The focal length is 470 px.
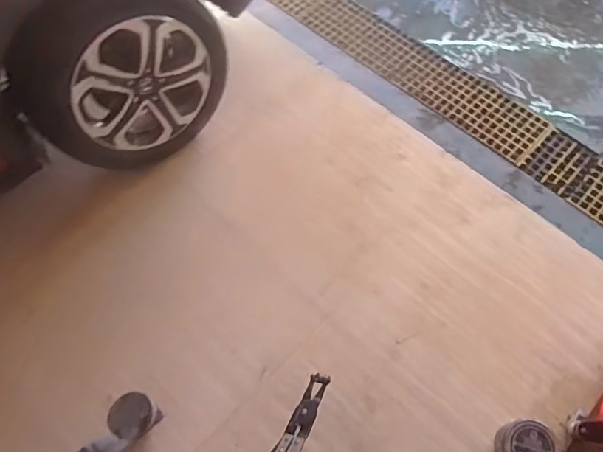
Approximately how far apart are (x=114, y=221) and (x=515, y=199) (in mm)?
1376

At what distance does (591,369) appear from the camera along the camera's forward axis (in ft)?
4.213

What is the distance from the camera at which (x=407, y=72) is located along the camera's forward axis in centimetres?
187.2

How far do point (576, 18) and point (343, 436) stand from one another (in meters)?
1.964

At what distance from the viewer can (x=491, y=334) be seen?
1.400 m

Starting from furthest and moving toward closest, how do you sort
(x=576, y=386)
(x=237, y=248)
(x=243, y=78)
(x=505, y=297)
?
(x=243, y=78)
(x=237, y=248)
(x=505, y=297)
(x=576, y=386)

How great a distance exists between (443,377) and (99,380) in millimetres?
1037

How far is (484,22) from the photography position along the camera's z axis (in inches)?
77.05

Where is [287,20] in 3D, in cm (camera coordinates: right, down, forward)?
(-4.3, -87.3, 205.7)

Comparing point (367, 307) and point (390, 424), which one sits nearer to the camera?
point (390, 424)

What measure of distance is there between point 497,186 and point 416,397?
803mm

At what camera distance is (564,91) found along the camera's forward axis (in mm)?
1760

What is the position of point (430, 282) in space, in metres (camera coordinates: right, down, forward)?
(0.423, 0.185, 1.475)

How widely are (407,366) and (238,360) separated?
49.4 centimetres

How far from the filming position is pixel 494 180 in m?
1.664

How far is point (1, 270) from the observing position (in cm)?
158.4

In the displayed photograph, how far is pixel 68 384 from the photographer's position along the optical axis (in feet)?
5.150

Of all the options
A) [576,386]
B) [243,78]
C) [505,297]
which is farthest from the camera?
[243,78]

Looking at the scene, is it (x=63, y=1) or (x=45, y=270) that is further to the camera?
(x=45, y=270)

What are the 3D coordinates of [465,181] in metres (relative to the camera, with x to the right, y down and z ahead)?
(0.602, -0.161, 1.647)

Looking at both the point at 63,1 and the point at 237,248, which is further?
the point at 237,248

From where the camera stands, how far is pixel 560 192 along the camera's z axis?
5.181 ft

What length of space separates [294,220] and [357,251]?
0.797ft
